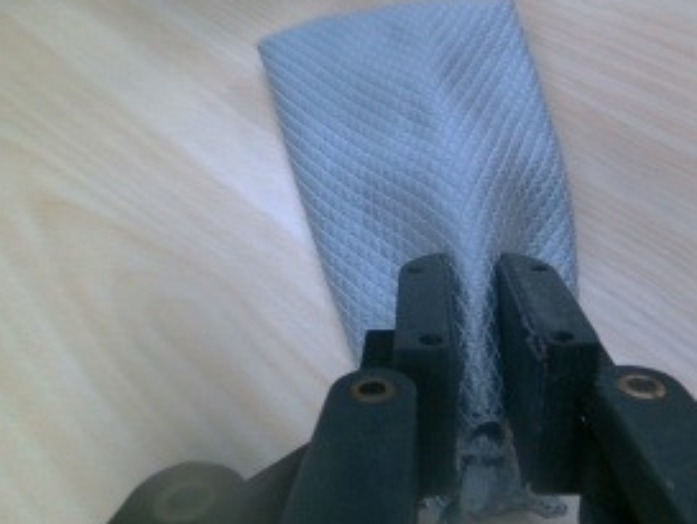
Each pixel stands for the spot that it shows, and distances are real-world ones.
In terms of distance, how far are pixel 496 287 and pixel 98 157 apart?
12.9 cm

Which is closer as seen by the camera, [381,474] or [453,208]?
[381,474]

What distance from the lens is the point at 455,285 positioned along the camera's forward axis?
100mm

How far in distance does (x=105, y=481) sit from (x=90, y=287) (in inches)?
1.96

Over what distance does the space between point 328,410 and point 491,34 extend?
125mm

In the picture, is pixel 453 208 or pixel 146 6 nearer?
pixel 453 208

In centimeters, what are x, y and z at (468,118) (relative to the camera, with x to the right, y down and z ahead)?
(2.9, -3.4, 12.9)

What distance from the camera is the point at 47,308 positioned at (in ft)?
0.503

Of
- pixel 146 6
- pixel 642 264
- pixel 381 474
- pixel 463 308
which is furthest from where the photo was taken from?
pixel 146 6

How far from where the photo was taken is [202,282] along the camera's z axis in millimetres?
147

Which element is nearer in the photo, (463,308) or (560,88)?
(463,308)

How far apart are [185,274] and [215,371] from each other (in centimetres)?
2.8

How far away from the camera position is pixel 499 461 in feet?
0.291

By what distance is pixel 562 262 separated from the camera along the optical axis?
112 millimetres

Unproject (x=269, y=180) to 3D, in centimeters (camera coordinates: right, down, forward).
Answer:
(-2.1, -2.2, 15.7)

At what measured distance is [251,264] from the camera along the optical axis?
0.147m

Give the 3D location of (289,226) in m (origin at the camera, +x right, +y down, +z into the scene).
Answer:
(-0.015, -0.009, 0.150)

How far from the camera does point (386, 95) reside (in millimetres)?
142

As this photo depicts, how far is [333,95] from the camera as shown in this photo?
0.150 m

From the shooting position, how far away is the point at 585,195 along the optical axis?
136mm

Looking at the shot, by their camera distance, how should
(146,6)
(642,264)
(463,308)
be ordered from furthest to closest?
(146,6), (642,264), (463,308)

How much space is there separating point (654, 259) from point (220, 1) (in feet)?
0.524

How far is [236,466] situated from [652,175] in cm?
12.3
